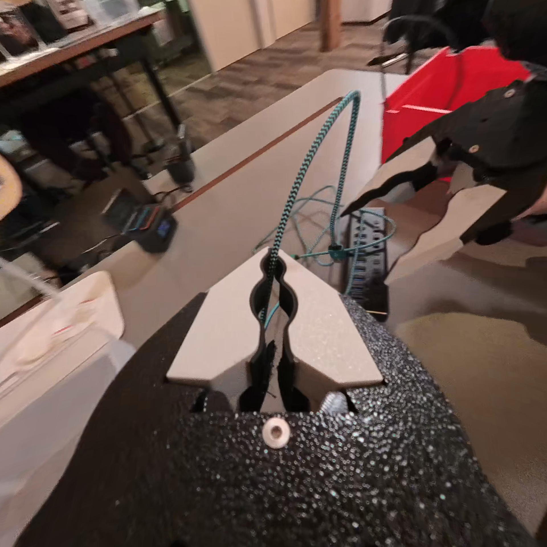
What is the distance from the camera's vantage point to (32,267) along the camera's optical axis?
0.454 meters

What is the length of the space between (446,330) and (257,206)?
0.336 m

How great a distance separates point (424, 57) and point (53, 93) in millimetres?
3066

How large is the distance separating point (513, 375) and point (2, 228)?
256.5 cm

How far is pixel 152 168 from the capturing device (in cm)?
212.9

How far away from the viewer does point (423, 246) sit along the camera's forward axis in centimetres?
18.7

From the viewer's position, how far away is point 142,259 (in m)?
0.406

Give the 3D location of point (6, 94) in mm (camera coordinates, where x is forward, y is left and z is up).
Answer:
(1043, 1214, 814)

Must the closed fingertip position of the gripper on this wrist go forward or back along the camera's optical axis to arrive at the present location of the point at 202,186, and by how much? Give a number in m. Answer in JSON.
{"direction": "forward", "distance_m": 0.347}

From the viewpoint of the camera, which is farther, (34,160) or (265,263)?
(34,160)

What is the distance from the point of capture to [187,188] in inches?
19.74

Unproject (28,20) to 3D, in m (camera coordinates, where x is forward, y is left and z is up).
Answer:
(1.287, 1.373, 1.420)

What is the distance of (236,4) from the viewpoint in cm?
313.5

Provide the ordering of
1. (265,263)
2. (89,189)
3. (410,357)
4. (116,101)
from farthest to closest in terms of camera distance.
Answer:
(116,101)
(89,189)
(265,263)
(410,357)

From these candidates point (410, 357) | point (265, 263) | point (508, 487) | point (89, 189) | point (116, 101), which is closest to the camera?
point (410, 357)

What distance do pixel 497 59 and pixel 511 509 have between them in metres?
0.585

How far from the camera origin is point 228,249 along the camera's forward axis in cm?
37.8

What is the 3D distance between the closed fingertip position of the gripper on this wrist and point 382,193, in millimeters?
154

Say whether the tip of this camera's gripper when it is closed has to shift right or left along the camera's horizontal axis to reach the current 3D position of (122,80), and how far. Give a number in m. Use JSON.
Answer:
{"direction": "left", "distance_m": 1.914}

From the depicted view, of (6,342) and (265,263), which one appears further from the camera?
(6,342)

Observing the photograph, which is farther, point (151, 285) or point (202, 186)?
point (202, 186)

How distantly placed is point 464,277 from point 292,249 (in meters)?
0.218

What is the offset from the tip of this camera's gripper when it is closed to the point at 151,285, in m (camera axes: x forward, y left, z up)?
(0.217, 0.197, -0.034)

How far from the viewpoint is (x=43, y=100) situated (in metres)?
1.095

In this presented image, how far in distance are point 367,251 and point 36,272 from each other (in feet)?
1.970

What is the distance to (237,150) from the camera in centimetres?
55.4

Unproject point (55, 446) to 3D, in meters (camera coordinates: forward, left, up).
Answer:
(0.256, 0.242, -0.193)
